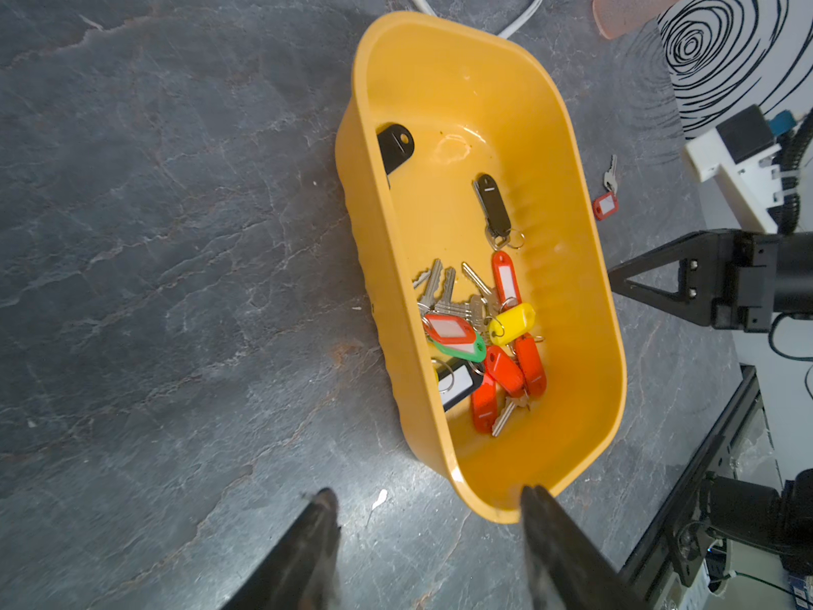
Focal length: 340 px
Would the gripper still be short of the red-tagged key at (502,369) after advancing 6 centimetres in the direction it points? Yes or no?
Yes
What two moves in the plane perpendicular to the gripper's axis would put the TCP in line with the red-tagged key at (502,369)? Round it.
The alignment correction needed for the red-tagged key at (502,369) in the gripper's own frame is 5 centimetres right and 6 centimetres down.
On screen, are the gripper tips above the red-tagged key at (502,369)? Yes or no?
No.
